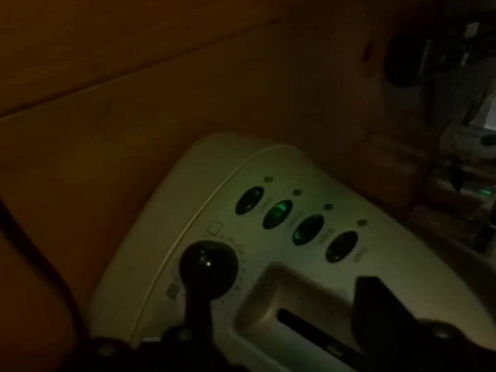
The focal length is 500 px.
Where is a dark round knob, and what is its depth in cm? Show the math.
Location: (208, 263)
Edges: (182, 255), (234, 281)
Apparent size = sqrt((234 - 182)^2 + (281 - 255)^2) = 58 px
Real size: about 2.5 cm
Distance from the camera = focal length * real size / apparent size = 500 * 2.5 / 58 = 21.6 cm
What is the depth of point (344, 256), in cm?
19.3
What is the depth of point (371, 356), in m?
0.156
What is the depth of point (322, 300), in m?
0.191
